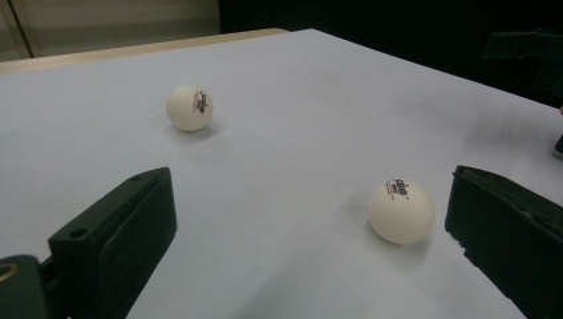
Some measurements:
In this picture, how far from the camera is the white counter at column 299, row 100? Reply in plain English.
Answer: The camera is 34.0 centimeters from the white counter at column 299, row 100.
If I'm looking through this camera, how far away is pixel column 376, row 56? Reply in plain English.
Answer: Its depth is about 53.1 centimeters.
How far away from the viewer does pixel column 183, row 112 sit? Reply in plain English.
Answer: Depth: 23.7 centimeters.
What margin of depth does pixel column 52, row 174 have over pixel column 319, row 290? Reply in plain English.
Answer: The gap is 4.4 centimeters.
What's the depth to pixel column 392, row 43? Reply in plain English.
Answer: That's 89.8 centimeters.
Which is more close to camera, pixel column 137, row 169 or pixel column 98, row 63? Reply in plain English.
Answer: Pixel column 137, row 169 is closer to the camera.
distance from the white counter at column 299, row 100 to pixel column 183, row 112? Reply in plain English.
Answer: approx 14.8 centimeters
